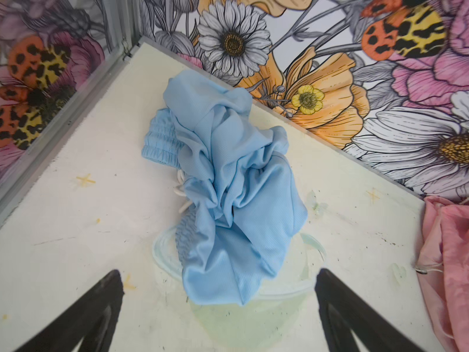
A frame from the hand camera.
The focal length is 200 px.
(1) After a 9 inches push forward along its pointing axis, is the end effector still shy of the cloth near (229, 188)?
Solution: no
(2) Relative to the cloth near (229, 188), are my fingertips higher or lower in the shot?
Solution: lower
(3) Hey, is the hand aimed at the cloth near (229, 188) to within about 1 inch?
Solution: no
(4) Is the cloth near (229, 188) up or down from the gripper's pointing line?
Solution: down
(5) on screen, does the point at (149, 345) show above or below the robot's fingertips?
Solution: below
